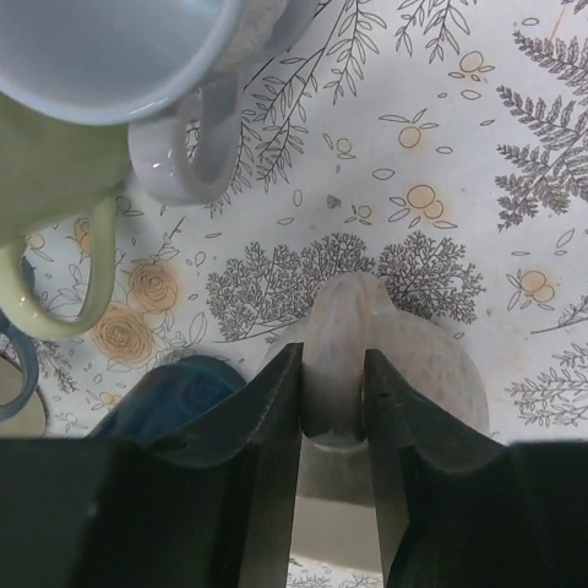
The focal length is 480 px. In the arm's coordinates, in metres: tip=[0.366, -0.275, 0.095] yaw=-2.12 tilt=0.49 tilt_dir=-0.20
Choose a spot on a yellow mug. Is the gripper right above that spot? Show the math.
Yellow mug: at (33, 170)
Where the gripper would land: (333, 356)
Gap right in the picture ≈ -0.099 m
Gap up in the picture ≈ 0.052 m
Picture right, in the arm's axes = (cos(yaw), sin(yaw)) = (cos(-2.12), sin(-2.12)) = (-0.522, -0.853)
Picture up, in the arm's axes = (-sin(yaw), cos(yaw)) = (0.853, -0.522)
Move = gap right × picture right + gap up × picture up = -0.099 × (-0.522, -0.853) + 0.052 × (0.853, -0.522) = (0.096, 0.057) m
Goal = tip + move = (0.366, -0.275) + (0.096, 0.057) = (0.462, -0.218) m
Distance to move = √(0.096² + 0.057²) = 0.112 m
Lined up (within 0.02 m)? 0.112 ≥ 0.02, so no
